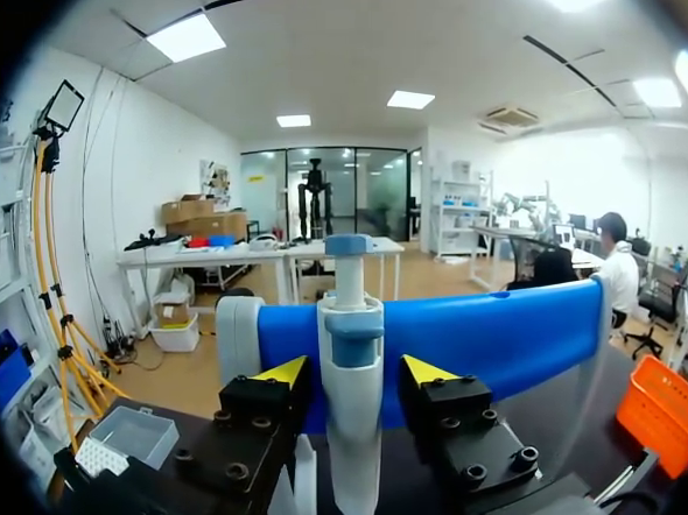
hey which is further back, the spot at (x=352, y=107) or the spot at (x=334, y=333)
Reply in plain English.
The spot at (x=352, y=107), I'd say.
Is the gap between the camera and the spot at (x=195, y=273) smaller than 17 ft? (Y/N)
Y
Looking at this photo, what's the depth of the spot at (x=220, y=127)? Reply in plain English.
12.7 ft from the camera.
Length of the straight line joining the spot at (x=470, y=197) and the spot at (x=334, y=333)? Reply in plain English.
approx 16.1 ft
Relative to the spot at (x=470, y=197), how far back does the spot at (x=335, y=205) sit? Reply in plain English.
4.9 ft.
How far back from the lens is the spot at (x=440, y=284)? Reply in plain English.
About 9.9 ft from the camera.
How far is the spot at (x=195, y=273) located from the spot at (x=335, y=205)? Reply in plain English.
Estimated: 12.2 ft.
